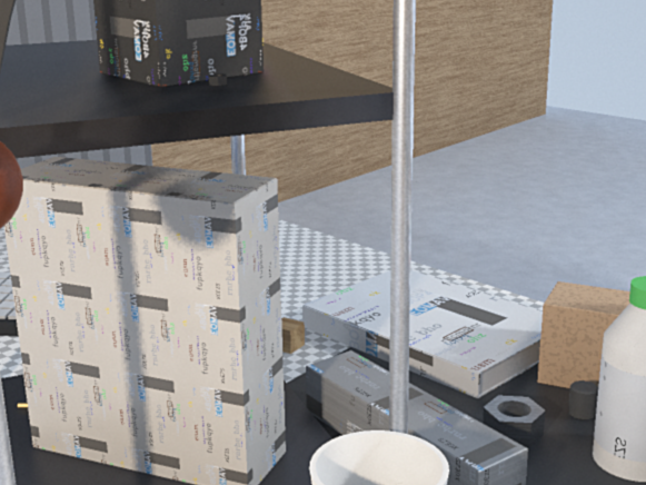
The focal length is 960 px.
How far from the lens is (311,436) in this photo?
682mm

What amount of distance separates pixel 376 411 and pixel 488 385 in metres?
0.142

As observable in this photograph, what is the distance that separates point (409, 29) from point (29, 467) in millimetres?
391

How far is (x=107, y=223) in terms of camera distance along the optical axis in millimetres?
587

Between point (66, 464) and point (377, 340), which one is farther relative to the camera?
point (377, 340)

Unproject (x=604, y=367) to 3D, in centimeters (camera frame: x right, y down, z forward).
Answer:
(19.0, 8.4, 64.5)

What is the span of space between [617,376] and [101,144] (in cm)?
37.5

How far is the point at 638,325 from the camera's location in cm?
62.4

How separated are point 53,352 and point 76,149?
9.12 inches

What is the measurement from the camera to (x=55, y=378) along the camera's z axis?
64.4 cm

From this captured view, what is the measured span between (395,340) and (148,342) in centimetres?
16.2

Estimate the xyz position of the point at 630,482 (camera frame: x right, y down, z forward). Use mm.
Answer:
(208, 162, 645)

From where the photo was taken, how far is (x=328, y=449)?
524 mm

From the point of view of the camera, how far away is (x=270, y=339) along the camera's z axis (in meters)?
0.617

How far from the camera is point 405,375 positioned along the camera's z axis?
552mm

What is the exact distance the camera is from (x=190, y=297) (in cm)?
58.0

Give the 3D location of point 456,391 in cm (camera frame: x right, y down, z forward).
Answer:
(10.7, 11.9, 77.0)

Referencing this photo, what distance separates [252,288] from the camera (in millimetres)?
583

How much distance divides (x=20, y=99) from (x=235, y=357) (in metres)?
0.196
